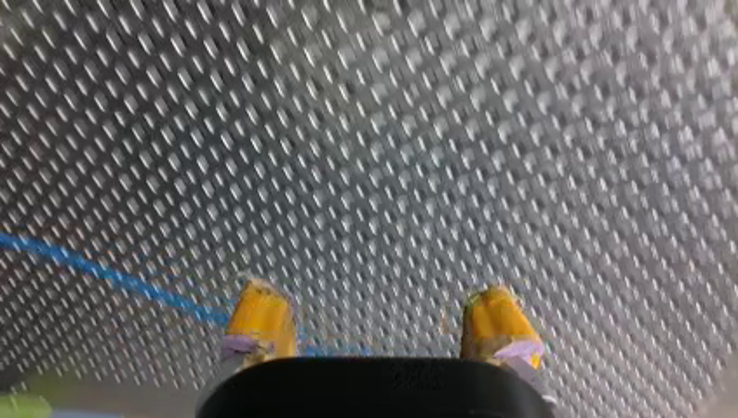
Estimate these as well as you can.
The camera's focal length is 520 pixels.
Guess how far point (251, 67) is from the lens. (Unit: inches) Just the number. 12.6
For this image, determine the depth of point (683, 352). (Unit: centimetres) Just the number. 43.0
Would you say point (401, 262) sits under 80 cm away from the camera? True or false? true
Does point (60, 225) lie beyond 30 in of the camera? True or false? false
